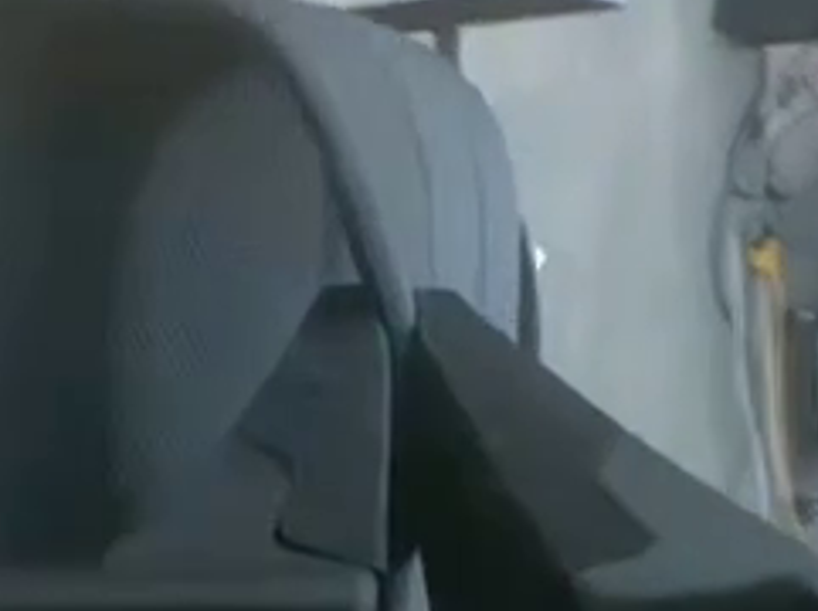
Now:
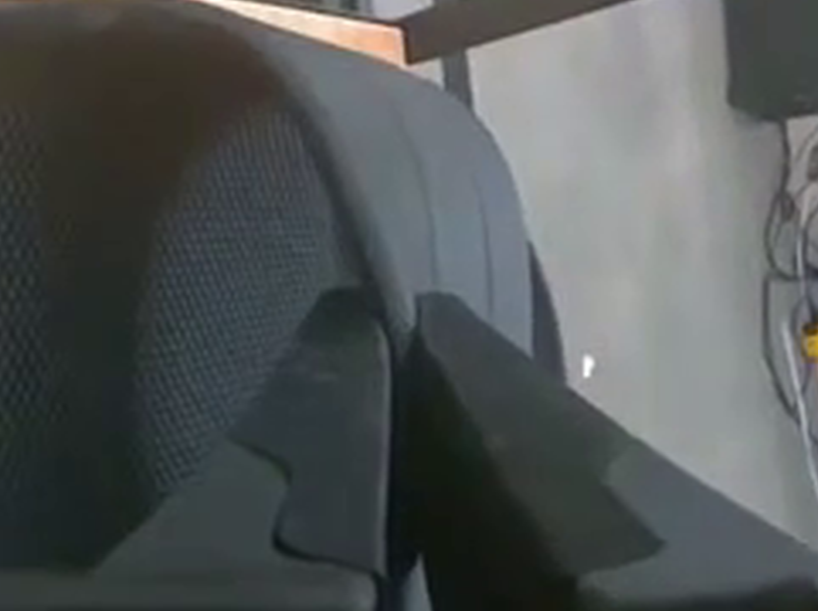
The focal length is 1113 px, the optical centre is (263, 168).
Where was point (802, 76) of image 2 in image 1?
[781, 10]
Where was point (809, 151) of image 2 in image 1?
[781, 78]
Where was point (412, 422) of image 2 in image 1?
on the gripper
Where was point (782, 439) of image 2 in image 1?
[715, 342]
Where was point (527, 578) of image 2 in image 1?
on the gripper
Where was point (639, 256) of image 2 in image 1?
[602, 161]
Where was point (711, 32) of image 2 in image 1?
out of view
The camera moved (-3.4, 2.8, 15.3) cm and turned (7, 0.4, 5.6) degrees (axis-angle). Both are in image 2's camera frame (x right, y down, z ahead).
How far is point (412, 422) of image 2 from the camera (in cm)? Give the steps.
Same point in image 1: it moves with the camera, so can't triangulate
Depth ≈ 9.1 cm
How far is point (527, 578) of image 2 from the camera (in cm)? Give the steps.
Same point in image 1: it moves with the camera, so can't triangulate
Depth ≈ 6.7 cm
